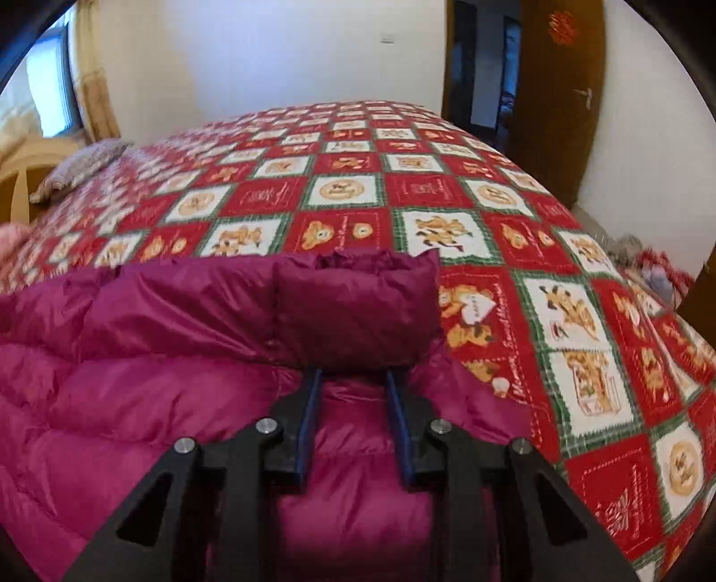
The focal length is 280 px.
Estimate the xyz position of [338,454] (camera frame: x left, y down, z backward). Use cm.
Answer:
(0.5, 5.7, -9.4)

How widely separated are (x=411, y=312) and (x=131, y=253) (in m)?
0.283

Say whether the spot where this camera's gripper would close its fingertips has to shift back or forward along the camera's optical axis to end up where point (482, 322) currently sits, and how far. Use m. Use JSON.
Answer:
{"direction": "forward", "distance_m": 0.026}

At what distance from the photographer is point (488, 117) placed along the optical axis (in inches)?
93.95

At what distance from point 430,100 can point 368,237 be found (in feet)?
6.113

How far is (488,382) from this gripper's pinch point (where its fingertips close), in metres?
0.072

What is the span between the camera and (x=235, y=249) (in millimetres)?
206

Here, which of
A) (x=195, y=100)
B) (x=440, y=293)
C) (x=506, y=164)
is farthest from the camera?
(x=195, y=100)

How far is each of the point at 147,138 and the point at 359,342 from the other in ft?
7.228

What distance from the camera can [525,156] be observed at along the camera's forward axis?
162.6 centimetres

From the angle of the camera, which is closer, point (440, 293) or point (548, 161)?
point (440, 293)

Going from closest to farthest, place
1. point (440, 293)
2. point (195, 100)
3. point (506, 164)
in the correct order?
1. point (440, 293)
2. point (506, 164)
3. point (195, 100)

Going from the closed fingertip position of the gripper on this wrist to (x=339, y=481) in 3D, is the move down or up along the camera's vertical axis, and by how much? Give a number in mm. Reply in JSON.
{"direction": "down", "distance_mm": 25}

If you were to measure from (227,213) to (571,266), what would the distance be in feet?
1.110

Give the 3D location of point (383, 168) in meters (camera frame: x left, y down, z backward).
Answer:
(-0.040, -0.174, -0.318)

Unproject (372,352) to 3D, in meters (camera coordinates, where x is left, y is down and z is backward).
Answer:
(-0.009, 0.020, -0.115)

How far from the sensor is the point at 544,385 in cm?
12.3

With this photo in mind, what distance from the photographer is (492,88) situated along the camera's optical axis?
2.096m

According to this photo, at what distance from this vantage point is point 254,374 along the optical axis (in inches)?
4.56

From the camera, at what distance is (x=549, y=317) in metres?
0.154

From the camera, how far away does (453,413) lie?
0.339 feet

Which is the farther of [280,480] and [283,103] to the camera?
[283,103]

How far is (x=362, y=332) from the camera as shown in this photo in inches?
4.46

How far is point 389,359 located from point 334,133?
0.494 m

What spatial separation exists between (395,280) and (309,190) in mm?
204

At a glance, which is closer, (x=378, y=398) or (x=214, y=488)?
(x=214, y=488)

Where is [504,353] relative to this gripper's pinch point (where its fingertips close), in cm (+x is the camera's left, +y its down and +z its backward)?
(-8.7, -0.8, -1.1)
